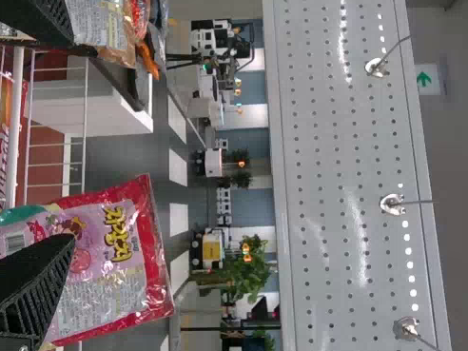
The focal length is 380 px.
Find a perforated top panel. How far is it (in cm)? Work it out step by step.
Location: (342, 142)
Edges: (271, 160), (425, 150)
Apparent span = √((425 - 271)² + (160 - 150)²) = 154 px
Real span ≈ 19.5 cm
Distance = focal length × real span / apparent span = 380 × 19.5 / 154 = 48.1 cm
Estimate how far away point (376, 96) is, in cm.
48.7
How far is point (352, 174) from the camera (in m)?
0.471
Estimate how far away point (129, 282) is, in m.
0.449
